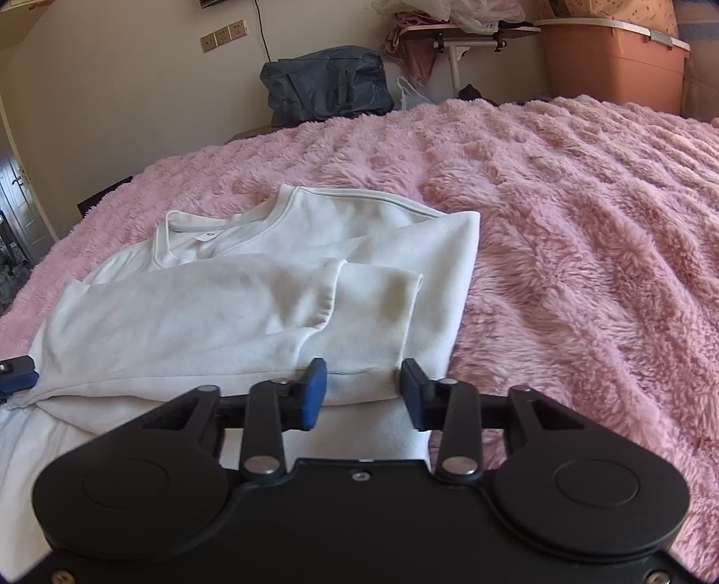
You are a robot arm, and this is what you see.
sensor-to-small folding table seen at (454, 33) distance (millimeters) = 951
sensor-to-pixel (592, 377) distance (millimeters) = 132
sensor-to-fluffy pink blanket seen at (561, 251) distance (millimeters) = 198
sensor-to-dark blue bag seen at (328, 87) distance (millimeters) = 1183
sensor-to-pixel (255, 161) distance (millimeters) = 547
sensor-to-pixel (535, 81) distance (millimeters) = 1144
